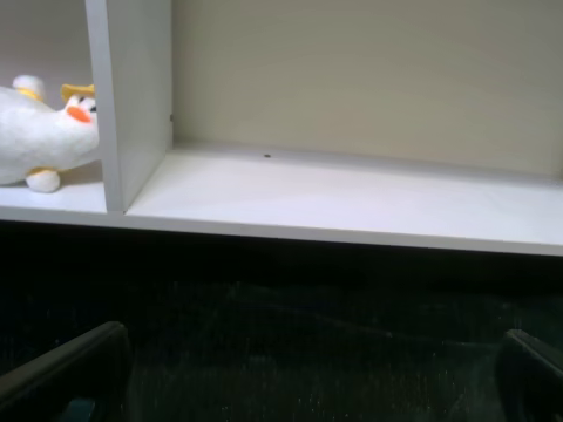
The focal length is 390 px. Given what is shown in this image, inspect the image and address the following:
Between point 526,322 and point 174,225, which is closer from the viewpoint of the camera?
point 174,225

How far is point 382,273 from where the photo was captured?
0.425 m

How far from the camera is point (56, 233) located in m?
0.447

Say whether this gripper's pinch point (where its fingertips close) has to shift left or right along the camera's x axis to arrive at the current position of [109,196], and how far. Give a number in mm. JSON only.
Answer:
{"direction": "left", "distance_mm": 138}

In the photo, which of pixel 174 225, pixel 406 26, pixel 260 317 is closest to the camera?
pixel 174 225

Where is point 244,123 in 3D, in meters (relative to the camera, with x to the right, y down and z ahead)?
(-0.044, -0.107, 0.476)

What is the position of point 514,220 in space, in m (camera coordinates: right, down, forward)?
(0.234, 0.010, 0.366)

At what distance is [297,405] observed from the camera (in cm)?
27.3

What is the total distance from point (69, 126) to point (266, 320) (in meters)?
0.228

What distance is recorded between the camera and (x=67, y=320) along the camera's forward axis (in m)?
0.334

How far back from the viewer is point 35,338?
31.4cm

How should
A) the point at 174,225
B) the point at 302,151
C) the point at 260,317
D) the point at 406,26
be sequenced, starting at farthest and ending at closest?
the point at 302,151, the point at 406,26, the point at 260,317, the point at 174,225

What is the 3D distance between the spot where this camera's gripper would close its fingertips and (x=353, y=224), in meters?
0.236

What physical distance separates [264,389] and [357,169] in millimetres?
267

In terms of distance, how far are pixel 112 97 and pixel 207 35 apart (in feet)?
0.648

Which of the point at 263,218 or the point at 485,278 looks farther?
the point at 485,278

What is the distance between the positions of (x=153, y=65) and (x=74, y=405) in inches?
13.33

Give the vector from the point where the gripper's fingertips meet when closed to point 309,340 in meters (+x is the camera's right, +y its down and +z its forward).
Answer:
(0.016, 0.080, 0.230)

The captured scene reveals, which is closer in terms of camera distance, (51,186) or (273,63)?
(51,186)

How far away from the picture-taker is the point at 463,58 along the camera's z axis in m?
0.438

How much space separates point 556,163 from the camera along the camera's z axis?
0.496 meters

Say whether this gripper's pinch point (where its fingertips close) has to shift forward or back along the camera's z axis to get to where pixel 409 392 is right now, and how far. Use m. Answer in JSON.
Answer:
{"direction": "forward", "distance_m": 0.188}

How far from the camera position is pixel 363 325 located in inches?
13.77

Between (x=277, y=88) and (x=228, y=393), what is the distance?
1.082 feet

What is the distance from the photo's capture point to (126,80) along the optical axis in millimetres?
295

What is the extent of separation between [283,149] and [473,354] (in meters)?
0.311

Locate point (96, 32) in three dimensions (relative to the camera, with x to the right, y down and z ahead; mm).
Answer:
(-117, -114, 255)
